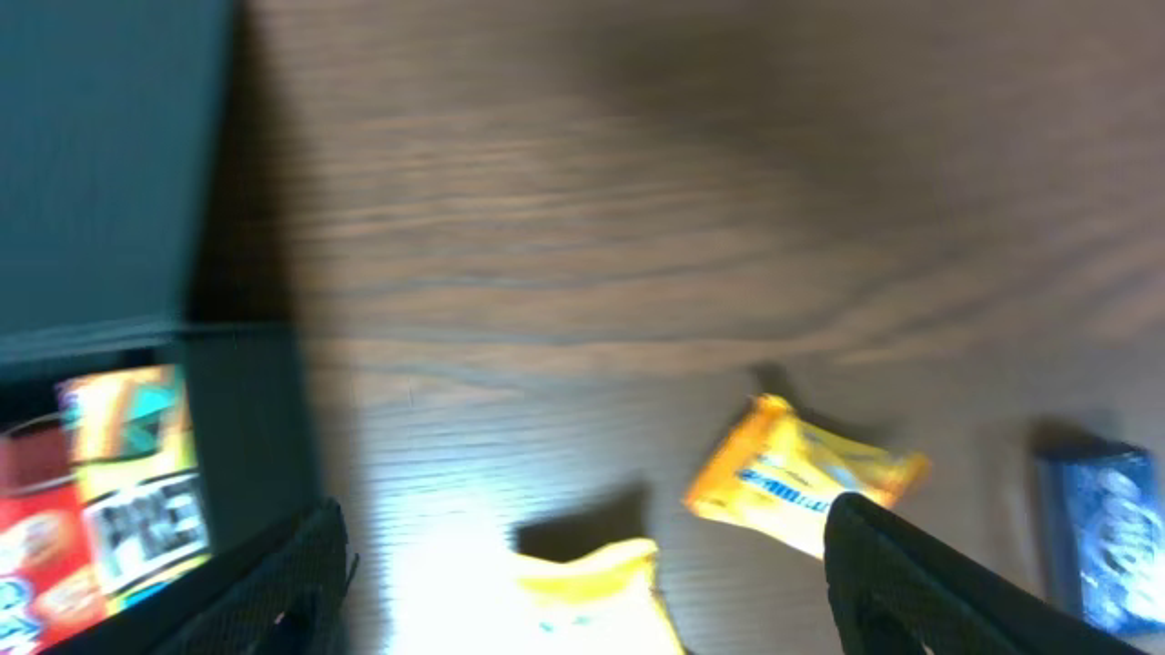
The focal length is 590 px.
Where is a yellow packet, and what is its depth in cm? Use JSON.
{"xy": [783, 466], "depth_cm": 24.0}
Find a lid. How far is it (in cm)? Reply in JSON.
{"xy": [115, 62], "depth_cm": 22.8}
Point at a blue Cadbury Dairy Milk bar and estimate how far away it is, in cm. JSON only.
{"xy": [1098, 481], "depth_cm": 24.7}
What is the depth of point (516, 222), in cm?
26.2
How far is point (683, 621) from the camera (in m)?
0.269
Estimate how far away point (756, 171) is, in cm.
26.2
